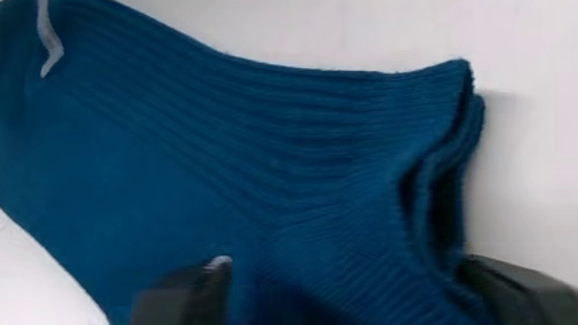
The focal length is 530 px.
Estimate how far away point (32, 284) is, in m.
0.163
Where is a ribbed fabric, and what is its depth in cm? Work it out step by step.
Location: (158, 154)
Edges: (95, 299), (410, 72)
Apparent size = √((410 − 95)² + (299 − 72)²) = 388 px
True size ≈ 10.1 cm
Depth = focal length × true size ÷ apparent size = 530 × 10.1 ÷ 388 = 13.8 cm
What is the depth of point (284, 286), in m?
0.111
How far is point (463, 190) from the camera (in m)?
0.100
